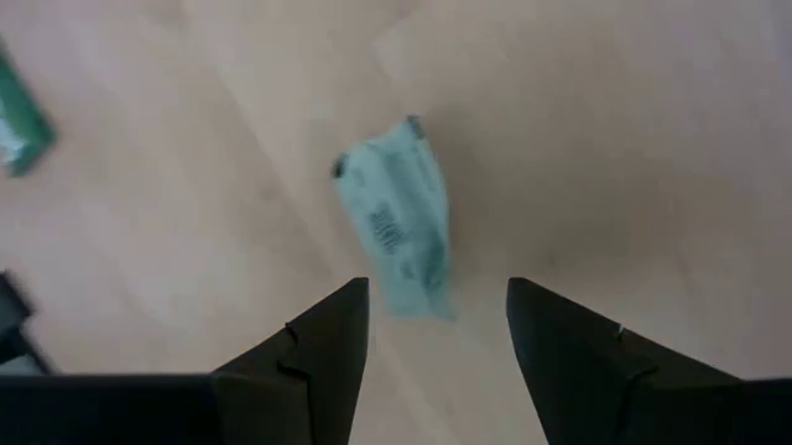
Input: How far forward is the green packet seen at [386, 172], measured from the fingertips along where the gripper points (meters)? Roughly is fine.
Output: 0.02 m
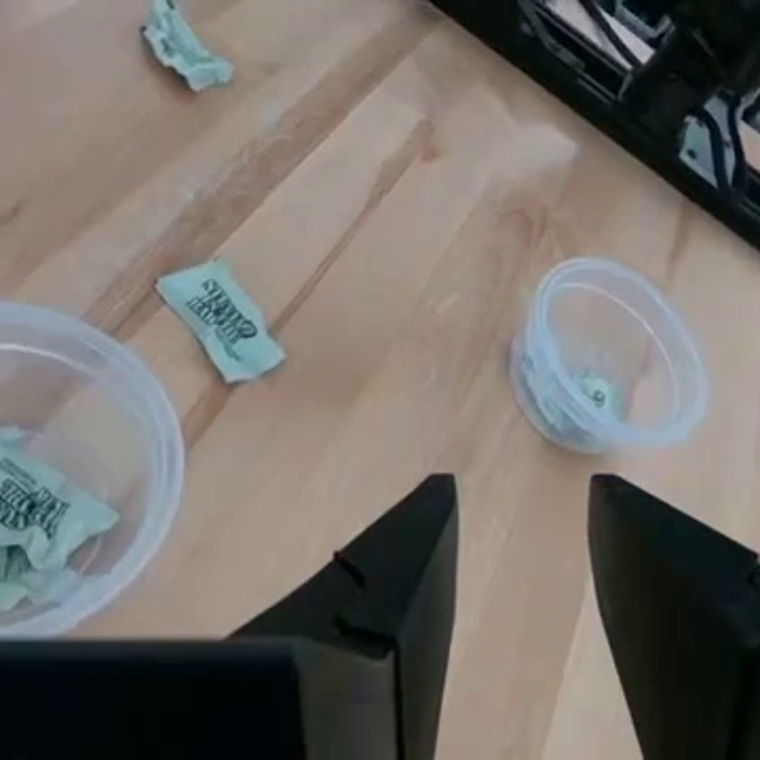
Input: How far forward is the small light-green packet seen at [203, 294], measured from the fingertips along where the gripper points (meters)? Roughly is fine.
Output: 0.20 m
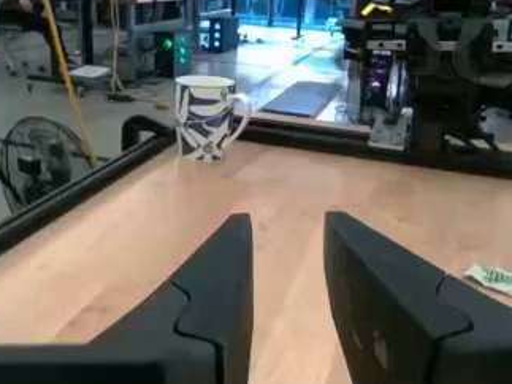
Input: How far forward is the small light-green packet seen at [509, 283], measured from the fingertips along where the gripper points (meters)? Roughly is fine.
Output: 0.27 m
